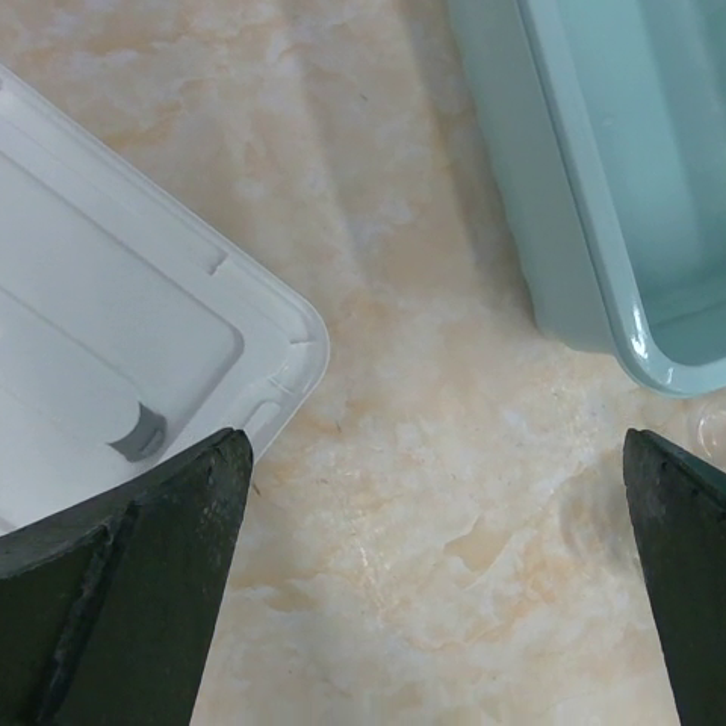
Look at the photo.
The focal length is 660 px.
Were the photo reflected across its horizontal midline, where would the white lid @ column 34, row 328 end up, right or left?
left
Moving the white lid @ column 34, row 328 away from the photo's centre by pushing: which side is the pusher on, left or right?
right
